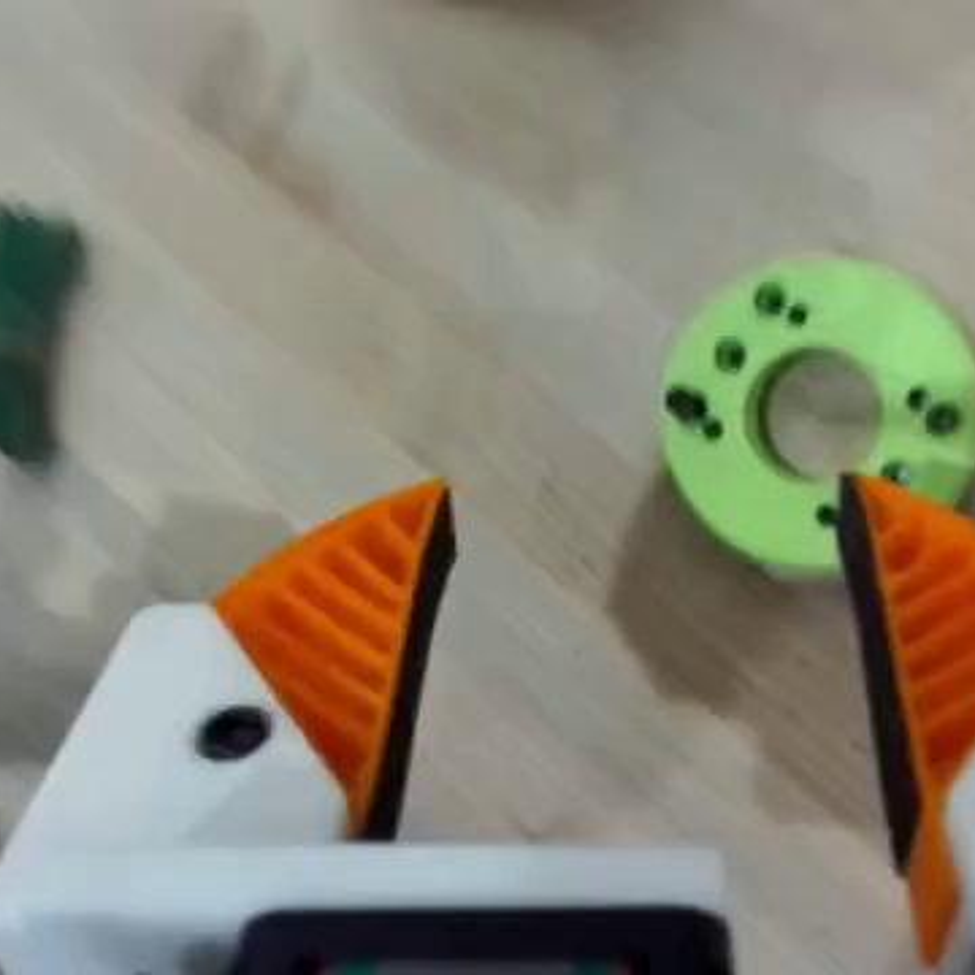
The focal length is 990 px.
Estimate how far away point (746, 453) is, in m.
0.282
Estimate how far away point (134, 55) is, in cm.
39.0
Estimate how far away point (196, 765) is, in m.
0.124
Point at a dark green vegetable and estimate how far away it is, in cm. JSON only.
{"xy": [20, 356], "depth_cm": 38.2}
